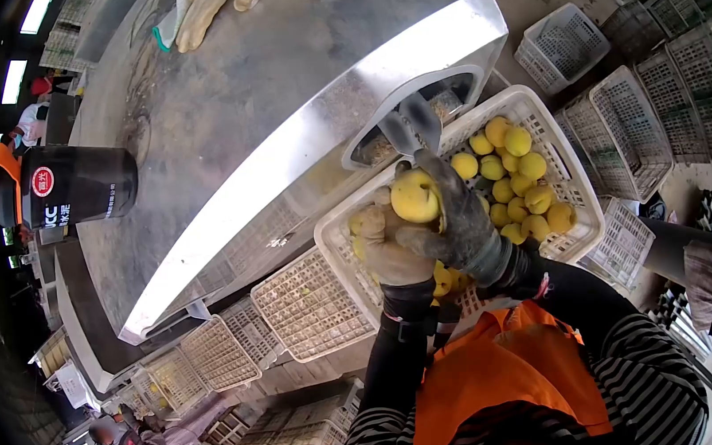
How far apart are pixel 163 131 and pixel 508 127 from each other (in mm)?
644

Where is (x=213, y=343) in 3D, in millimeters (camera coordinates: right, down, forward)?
(-665, 555, 1048)

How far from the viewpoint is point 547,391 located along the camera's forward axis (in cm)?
15.6

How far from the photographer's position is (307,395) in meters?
1.934

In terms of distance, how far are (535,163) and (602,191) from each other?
1001 millimetres

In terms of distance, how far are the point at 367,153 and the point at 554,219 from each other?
1.611 feet

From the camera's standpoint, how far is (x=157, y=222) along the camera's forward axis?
277 millimetres

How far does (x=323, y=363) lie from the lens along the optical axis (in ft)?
5.019

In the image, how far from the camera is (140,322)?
14.08 inches

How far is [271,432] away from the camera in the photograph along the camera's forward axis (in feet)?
4.639

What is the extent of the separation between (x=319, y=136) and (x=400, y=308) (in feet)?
0.756

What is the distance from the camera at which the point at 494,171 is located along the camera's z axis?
2.043 ft

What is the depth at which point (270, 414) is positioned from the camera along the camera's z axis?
1695 mm

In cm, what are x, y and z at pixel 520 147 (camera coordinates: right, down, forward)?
(35.8, -16.5, 50.2)

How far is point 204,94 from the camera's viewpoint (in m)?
0.236

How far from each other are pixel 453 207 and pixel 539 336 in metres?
0.215

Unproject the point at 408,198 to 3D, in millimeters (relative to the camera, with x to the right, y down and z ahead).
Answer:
(58, -26, 299)
